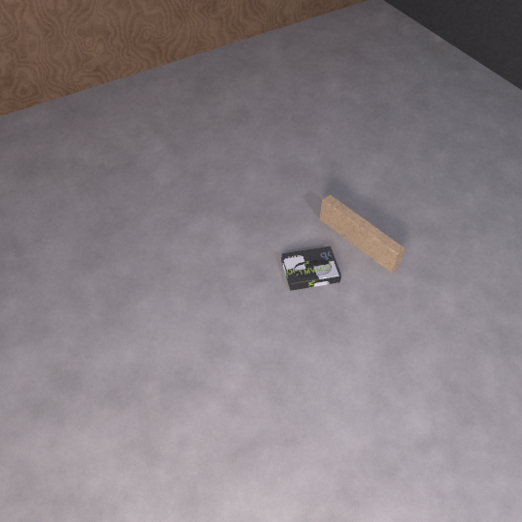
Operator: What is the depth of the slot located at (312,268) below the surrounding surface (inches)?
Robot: 0.2 in
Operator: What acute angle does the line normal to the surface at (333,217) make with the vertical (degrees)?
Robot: 90 degrees
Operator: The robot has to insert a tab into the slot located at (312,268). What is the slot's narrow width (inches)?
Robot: 1.0 in
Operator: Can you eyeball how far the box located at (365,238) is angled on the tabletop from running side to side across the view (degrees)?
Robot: 47 degrees
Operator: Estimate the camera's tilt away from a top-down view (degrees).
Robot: 39 degrees
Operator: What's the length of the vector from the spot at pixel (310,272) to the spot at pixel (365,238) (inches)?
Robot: 3.4 in
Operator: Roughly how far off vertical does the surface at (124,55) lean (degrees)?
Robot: 0 degrees
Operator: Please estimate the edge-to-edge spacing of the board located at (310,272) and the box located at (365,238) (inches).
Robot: 1.4 in
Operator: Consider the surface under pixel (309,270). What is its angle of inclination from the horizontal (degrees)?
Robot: 0 degrees
